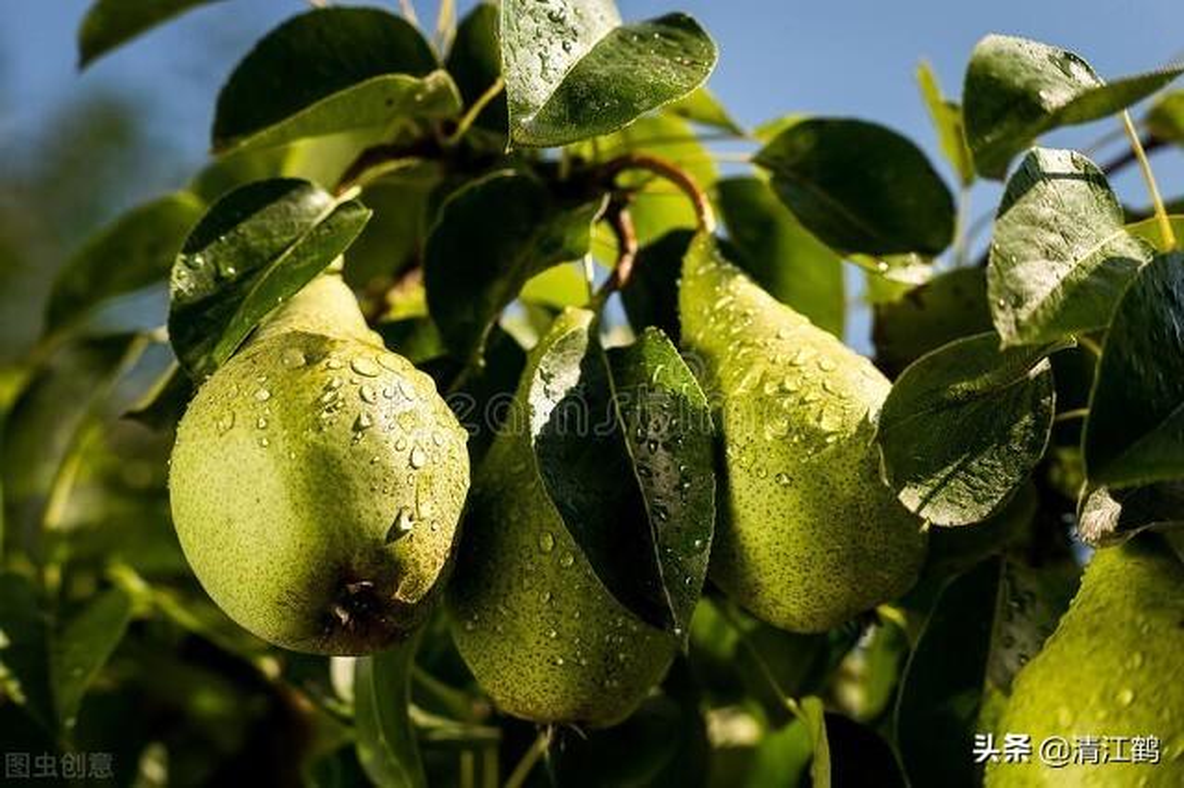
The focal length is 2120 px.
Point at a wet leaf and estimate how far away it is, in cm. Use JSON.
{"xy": [626, 465], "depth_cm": 52.4}
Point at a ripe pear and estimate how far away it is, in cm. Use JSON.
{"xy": [544, 587], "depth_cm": 52.2}
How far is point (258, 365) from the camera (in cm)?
51.7
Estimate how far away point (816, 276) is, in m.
0.699
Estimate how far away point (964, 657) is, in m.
0.579
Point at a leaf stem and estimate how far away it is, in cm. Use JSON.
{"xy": [1151, 185], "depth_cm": 56.0}
